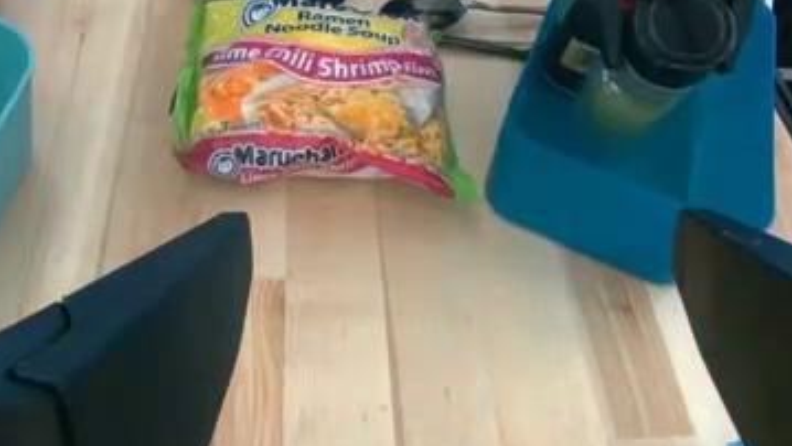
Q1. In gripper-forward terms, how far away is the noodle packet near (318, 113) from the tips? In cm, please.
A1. About 21.7 cm.

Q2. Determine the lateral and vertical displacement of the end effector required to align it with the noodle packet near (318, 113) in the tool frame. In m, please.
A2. 0.054 m left; 0.056 m down.

